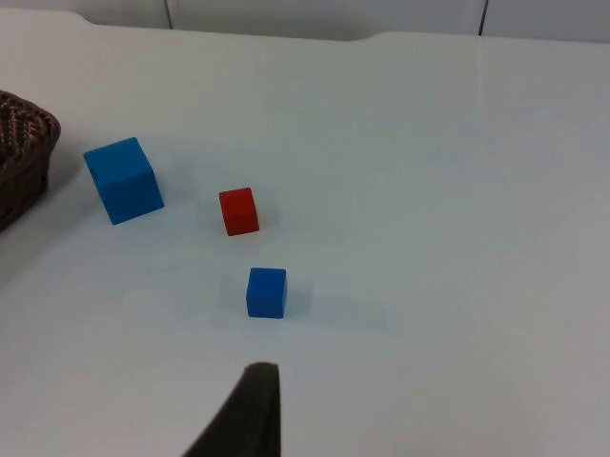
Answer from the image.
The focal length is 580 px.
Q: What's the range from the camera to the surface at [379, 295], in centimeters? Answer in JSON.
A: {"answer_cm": 47.1}
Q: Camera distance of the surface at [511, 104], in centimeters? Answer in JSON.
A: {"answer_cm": 63.0}
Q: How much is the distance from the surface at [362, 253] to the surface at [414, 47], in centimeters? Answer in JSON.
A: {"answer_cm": 33.4}
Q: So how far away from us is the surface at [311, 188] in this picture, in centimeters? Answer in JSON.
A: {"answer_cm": 55.5}
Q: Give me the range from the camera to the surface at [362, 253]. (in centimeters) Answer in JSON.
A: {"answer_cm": 50.0}
